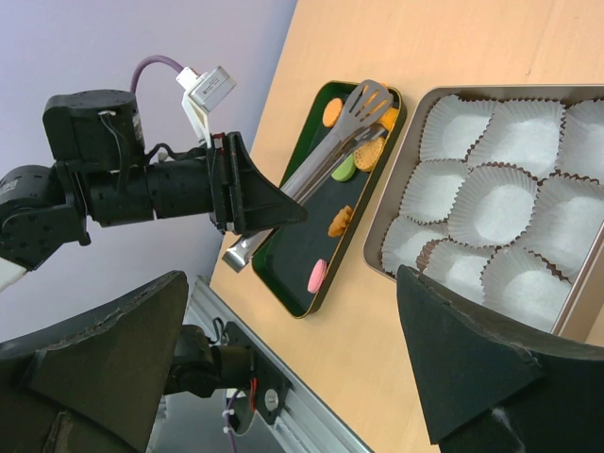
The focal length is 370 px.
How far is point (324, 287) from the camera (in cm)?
47.1
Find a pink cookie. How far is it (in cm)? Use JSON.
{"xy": [317, 274], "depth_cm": 47.3}
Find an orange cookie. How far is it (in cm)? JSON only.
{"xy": [368, 155], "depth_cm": 45.9}
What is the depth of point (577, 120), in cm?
27.3
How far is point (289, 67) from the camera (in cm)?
69.1
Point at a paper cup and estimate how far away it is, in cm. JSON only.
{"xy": [456, 123], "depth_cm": 35.9}
